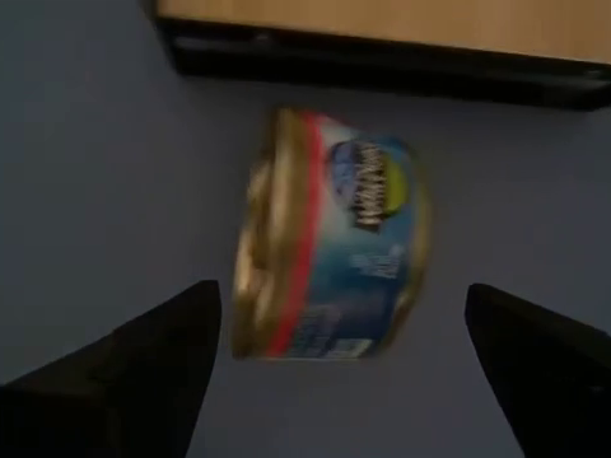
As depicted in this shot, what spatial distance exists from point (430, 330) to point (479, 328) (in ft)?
0.345

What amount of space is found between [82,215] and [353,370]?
140mm

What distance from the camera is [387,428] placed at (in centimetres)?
19.8

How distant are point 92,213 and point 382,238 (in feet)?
0.428

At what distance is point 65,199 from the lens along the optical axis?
175 millimetres

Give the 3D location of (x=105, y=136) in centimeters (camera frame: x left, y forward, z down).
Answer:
(8.6, 17.7, -3.9)

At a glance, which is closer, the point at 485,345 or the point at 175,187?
the point at 485,345

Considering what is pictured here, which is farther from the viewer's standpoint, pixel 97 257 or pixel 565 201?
pixel 565 201

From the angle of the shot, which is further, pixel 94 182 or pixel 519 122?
pixel 519 122

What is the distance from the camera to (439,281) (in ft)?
0.659

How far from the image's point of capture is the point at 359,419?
0.642 ft

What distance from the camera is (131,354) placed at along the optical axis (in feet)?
0.219

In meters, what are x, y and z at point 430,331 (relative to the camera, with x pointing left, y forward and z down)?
(-0.062, 0.201, 0.050)

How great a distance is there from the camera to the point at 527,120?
0.679ft

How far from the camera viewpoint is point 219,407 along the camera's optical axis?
0.611 feet

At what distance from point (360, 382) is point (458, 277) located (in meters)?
0.070

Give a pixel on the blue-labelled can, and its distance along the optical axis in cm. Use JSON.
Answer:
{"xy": [329, 249], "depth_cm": 10.9}

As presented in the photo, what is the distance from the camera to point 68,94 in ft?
0.572
